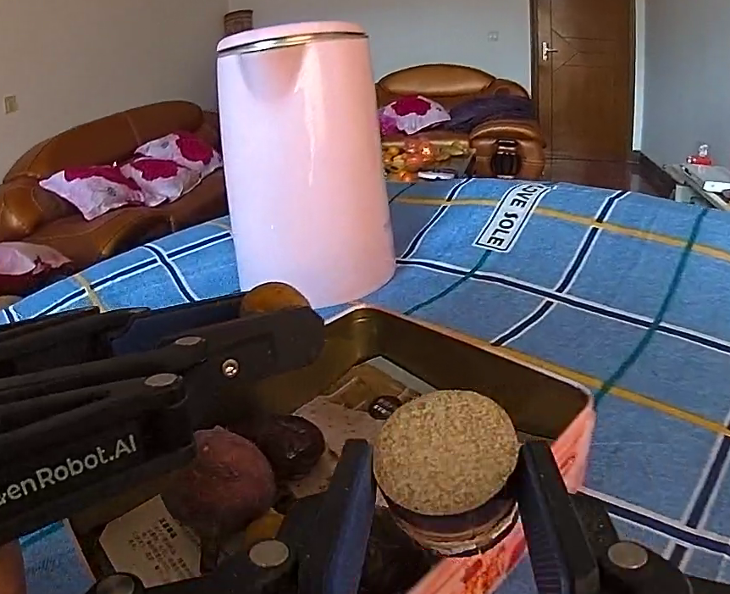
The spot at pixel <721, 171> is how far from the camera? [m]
1.826 m
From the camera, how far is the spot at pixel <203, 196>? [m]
2.477 m
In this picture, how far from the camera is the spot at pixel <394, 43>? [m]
3.896 m
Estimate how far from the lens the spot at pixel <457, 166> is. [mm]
2920 mm
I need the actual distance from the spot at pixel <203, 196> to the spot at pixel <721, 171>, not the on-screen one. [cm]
241.7 cm
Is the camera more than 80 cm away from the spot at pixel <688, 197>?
yes
